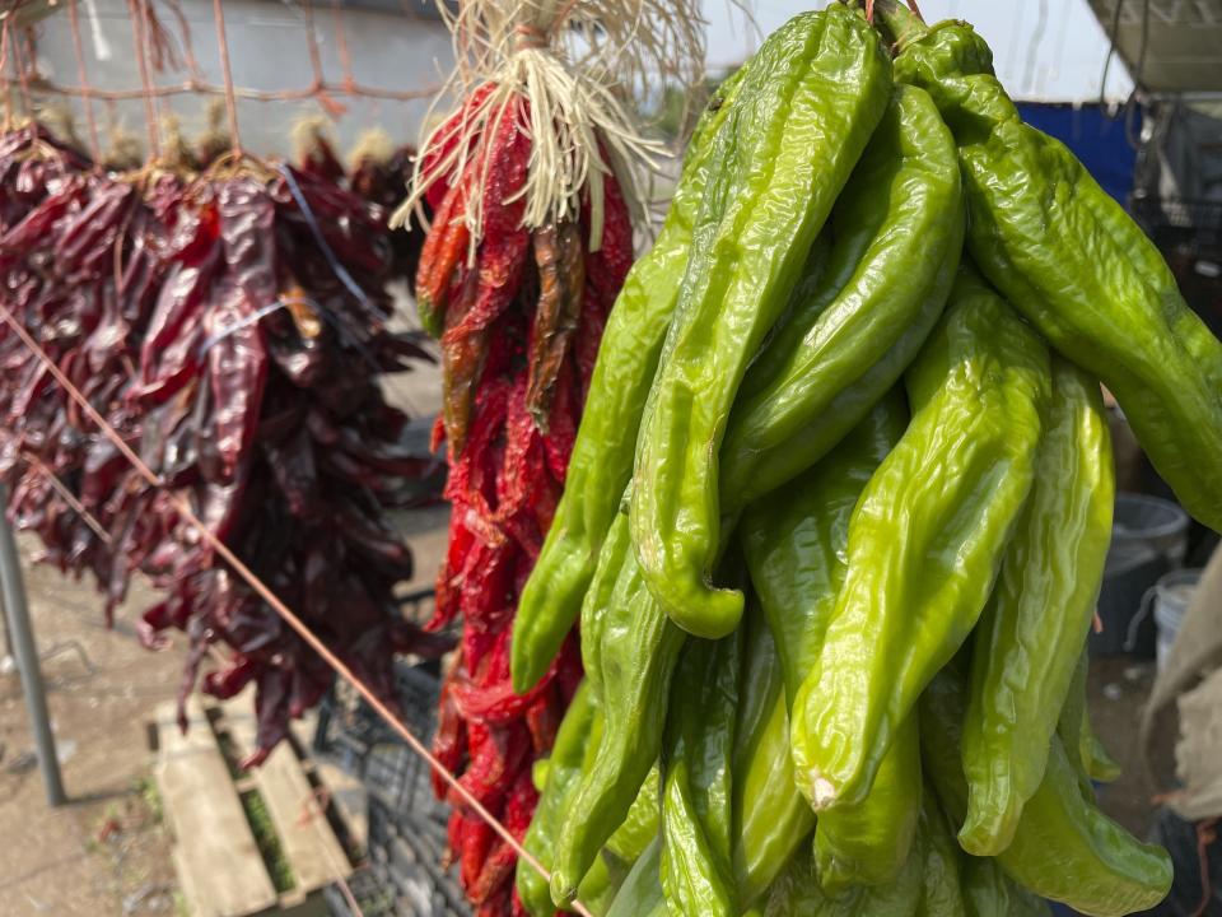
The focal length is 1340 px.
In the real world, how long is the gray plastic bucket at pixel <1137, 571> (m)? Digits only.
0.35

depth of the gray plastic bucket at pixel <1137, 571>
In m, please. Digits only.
2.81

